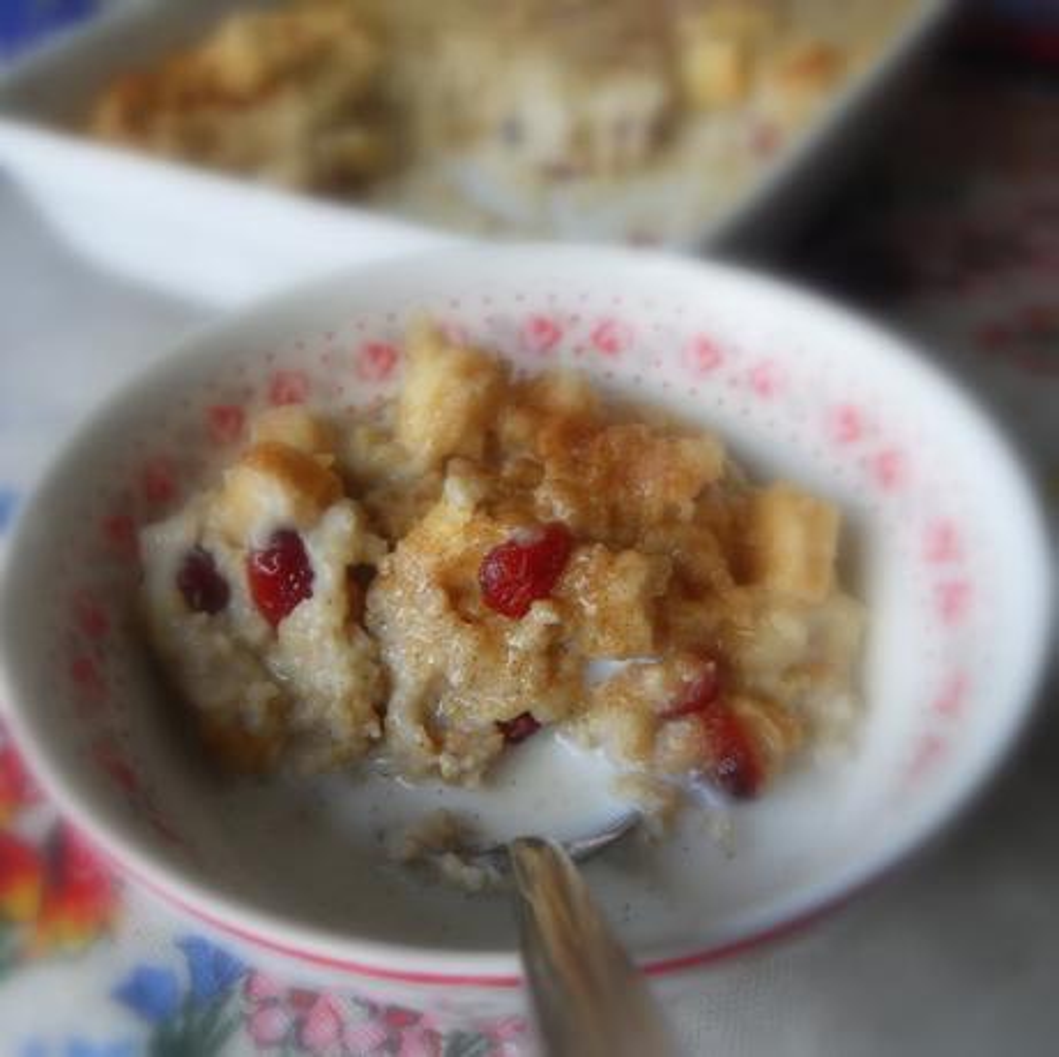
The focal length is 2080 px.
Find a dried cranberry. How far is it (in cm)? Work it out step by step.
Position in the image: (279, 576)
Edge pixels: (272, 625), (286, 530)
Span in pixels = sqrt((286 - 272)^2 + (625 - 530)^2) = 96 px
Physical span: about 1.3 cm
Distance = focal length * physical span / span in pixels = 2080 * 1.3 / 96 = 28.2 cm
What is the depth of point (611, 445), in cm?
29.3
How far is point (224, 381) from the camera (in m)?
0.309
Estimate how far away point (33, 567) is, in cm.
27.3
